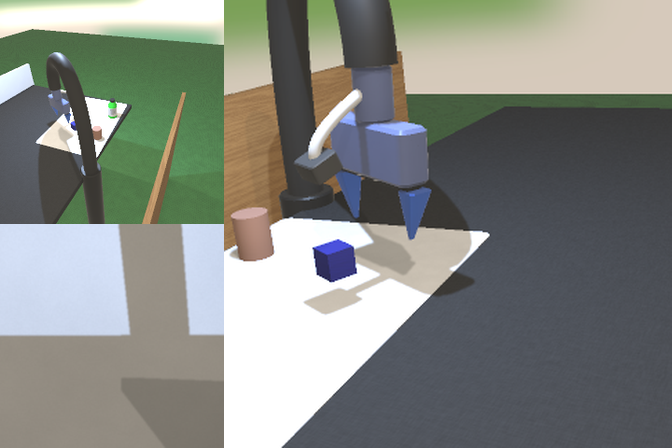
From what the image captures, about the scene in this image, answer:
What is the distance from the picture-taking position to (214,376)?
166 mm

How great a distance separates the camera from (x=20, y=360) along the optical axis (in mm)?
166

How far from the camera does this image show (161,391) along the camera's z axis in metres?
0.169

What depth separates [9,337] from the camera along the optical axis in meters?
0.163

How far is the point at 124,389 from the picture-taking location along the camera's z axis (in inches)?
6.68

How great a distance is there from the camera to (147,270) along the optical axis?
15.0 cm

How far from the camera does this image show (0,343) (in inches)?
6.46

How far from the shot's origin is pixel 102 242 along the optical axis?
0.482 feet
